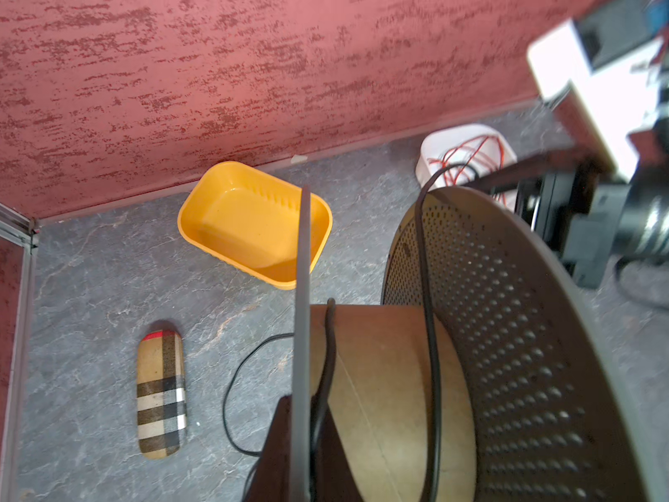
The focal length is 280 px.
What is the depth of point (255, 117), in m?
0.501
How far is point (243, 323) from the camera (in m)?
0.470
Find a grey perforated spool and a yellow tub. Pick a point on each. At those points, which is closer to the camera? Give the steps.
Grey perforated spool: at (562, 447), depth ≈ 6.7 cm
Yellow tub: at (238, 215), depth ≈ 54.2 cm
Compare the depths: 6.7 < 54.2
Closer to the camera: grey perforated spool
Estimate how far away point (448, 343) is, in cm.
11.0
